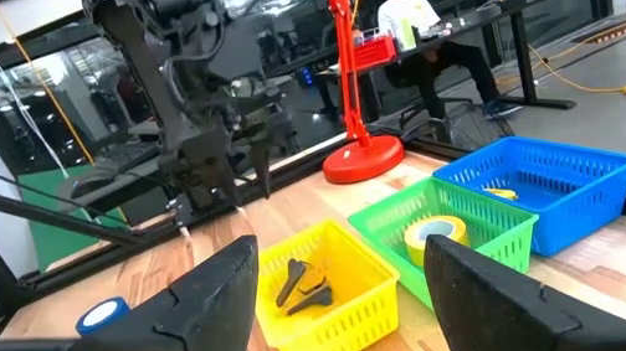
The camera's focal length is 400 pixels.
From this vantage point, how far off is pixel (x=581, y=118)? Answer in inches. Tell me briefly.
Approximately 94.7 inches.
is the camera less than 54 inches away from pixel (x=63, y=298)
(yes/no)
yes
Has pixel (x=417, y=186) got more than 9 inches of space between it and the camera? (yes/no)
yes
At what distance from the camera does pixel (x=337, y=241) appear? Answer in inches. Tell me briefly.
Somewhere near 17.0 inches.
How far into the scene is pixel (x=127, y=266), counting from the camera? Answer in inches. Tell me briefly.
Close to 27.4 inches.
Work out how far pixel (x=473, y=191) is from the camera's viewpoint. Answer in inches. Tell me briefly.
Depth: 15.2 inches.
